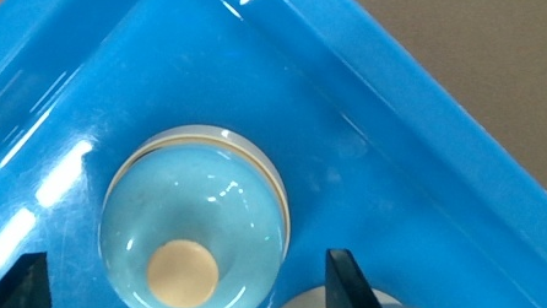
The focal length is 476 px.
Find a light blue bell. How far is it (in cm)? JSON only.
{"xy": [194, 247], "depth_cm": 13.4}
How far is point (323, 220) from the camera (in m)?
0.170
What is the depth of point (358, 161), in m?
0.167
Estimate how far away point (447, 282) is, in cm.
16.9
